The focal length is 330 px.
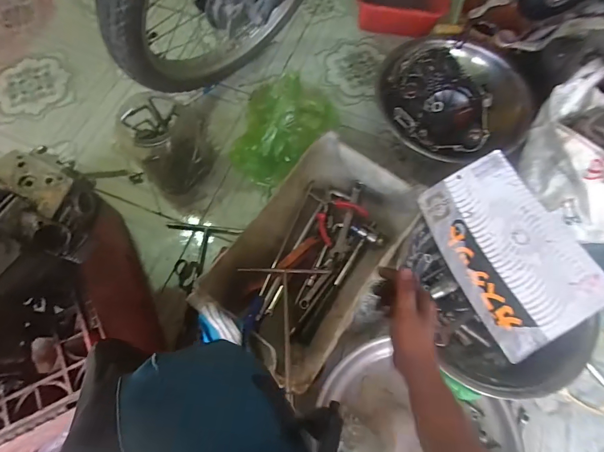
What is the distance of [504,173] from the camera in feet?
2.305

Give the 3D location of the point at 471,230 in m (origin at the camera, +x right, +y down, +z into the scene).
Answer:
(0.338, 0.008, 0.668)

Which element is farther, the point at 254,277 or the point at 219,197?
the point at 219,197

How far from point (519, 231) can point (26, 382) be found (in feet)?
2.793

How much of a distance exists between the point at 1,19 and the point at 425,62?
1.182 meters

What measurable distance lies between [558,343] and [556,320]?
0.132 feet

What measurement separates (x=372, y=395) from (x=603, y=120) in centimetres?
74.5

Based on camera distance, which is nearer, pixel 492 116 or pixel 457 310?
pixel 457 310

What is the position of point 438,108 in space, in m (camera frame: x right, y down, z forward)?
(0.345, -0.298, 0.850)

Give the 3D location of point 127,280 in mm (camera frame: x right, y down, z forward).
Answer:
(-319, 99, 610)

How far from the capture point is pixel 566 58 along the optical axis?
84.1 cm

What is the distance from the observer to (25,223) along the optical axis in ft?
1.279

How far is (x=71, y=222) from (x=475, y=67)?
0.884 m

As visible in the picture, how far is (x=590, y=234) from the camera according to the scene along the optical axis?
2.154 ft

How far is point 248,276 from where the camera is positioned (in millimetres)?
688

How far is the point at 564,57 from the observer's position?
844 millimetres

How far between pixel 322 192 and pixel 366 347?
1.150 feet

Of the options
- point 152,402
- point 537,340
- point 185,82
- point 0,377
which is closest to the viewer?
point 152,402

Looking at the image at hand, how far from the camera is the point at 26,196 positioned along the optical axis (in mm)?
405

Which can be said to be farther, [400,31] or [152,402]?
[400,31]

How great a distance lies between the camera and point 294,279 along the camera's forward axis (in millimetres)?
716

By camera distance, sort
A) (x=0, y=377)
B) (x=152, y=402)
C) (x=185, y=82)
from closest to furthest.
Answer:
(x=152, y=402)
(x=0, y=377)
(x=185, y=82)

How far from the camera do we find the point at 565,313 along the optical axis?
0.630 meters
